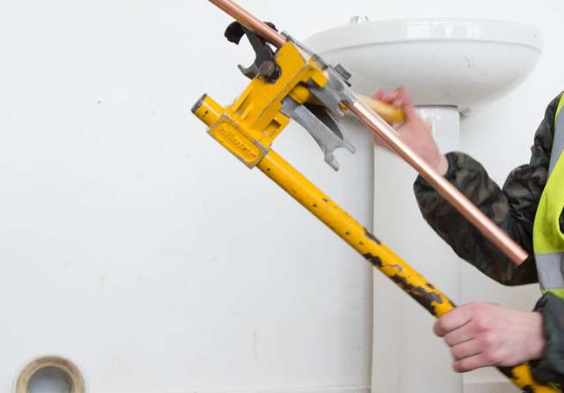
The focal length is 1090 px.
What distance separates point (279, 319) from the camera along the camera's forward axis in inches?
101

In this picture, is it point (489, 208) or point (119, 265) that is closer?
point (489, 208)

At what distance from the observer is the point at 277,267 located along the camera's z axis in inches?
101

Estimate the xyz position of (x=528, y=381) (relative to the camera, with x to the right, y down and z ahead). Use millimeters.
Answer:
(296, 221, 1315)

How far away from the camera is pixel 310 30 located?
8.45 feet

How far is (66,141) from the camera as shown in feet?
7.99

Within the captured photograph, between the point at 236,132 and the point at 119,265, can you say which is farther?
the point at 119,265

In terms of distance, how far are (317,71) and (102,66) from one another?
127 cm

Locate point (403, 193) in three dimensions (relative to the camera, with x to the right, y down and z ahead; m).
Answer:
(0.27, -0.01, 2.39)

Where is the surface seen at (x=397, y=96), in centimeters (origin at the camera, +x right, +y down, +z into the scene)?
(16, -14, 150)

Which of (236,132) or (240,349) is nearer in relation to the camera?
(236,132)

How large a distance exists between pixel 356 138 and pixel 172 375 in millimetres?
693

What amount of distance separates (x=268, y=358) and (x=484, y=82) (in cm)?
83

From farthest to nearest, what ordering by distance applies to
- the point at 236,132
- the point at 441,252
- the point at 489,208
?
the point at 441,252
the point at 489,208
the point at 236,132

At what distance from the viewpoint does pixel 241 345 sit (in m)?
2.55

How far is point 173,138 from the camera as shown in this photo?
2494 mm

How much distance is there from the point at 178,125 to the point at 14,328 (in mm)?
577

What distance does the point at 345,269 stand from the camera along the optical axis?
2615 mm

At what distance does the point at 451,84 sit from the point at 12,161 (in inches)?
38.1

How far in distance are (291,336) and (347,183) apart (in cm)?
38

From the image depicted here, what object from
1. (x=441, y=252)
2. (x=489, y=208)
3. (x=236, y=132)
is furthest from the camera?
(x=441, y=252)

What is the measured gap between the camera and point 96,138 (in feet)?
8.04

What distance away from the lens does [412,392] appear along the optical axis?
2375 mm
